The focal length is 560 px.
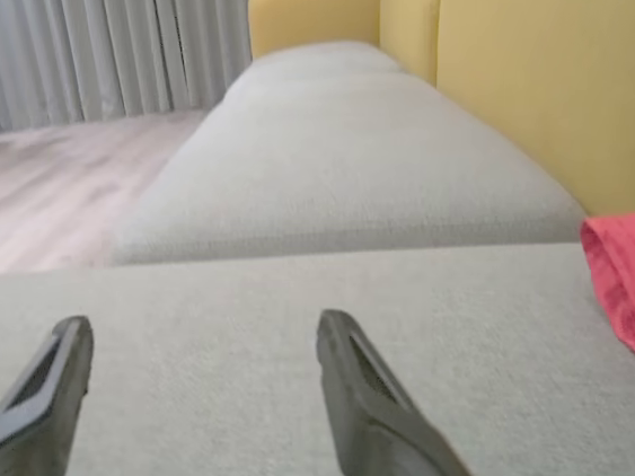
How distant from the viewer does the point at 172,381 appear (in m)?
0.287

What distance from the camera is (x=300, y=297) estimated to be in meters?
0.374

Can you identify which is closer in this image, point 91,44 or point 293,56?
point 293,56

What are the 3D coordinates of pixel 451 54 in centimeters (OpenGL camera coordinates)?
(29.4, 41.3, -139.3)

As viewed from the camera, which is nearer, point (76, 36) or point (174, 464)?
point (174, 464)

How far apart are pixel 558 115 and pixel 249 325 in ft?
1.969

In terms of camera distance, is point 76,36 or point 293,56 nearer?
point 293,56

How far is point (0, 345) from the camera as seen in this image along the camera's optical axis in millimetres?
332

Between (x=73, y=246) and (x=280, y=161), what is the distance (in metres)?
1.009

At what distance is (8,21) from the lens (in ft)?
11.331

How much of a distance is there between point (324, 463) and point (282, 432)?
2.5cm

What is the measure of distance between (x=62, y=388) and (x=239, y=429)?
0.606 ft

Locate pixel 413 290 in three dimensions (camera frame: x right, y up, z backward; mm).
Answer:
(60, -35, -379)

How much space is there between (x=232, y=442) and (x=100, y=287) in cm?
22.5

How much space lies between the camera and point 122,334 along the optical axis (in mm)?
336

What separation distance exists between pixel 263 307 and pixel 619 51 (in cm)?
49.8

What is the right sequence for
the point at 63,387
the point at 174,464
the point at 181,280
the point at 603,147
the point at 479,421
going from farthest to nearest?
the point at 603,147, the point at 181,280, the point at 479,421, the point at 174,464, the point at 63,387

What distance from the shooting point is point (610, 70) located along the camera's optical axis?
0.664 meters

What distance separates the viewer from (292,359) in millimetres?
303

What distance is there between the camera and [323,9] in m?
2.693

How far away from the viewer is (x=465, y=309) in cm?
35.1

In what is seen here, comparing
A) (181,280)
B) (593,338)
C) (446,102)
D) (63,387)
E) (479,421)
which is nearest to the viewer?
(63,387)

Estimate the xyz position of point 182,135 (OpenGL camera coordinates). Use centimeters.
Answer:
(-70.4, 53.8, -289.4)
